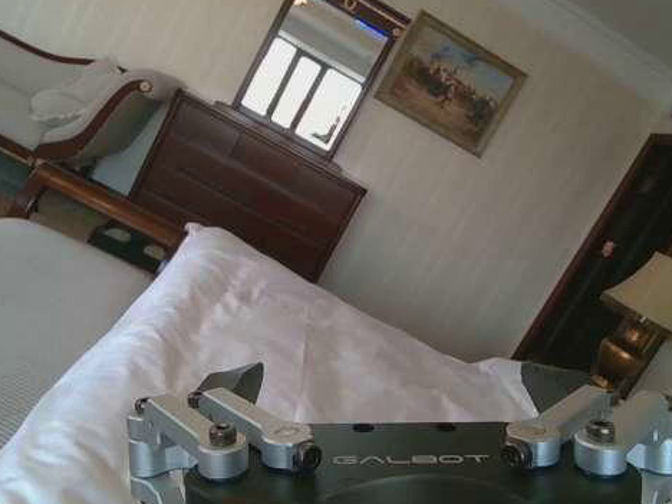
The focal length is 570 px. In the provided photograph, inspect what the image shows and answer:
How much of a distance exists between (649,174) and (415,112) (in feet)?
5.287

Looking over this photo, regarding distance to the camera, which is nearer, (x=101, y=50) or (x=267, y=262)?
(x=267, y=262)

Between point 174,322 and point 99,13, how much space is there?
2.992 metres

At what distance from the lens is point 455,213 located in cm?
377.6

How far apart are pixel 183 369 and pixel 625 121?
3.688m

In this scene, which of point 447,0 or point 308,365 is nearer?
point 308,365

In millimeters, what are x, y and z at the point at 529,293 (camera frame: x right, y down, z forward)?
(1364, 294, 3932)

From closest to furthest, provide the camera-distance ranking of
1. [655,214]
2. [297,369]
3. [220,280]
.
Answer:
[297,369] < [220,280] < [655,214]

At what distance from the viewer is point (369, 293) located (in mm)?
3867

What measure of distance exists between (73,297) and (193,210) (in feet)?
6.246

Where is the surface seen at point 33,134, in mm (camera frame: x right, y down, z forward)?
(-1484, -580, 2836)

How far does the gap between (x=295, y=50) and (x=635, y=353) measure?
2530 millimetres

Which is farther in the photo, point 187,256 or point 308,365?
point 187,256

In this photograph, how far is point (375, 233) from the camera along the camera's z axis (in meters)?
3.778

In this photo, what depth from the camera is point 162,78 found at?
2892 millimetres

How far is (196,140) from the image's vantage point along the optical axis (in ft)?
10.190

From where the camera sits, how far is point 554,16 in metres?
3.506

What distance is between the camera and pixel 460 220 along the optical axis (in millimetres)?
3790

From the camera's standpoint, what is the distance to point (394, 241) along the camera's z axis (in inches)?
149.56

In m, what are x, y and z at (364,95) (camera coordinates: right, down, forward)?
(0.180, -0.984, 3.544)

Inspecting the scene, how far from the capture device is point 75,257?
1.535 meters

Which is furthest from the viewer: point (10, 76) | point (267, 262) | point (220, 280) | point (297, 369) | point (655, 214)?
point (655, 214)

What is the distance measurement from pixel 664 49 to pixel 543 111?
2.597 ft
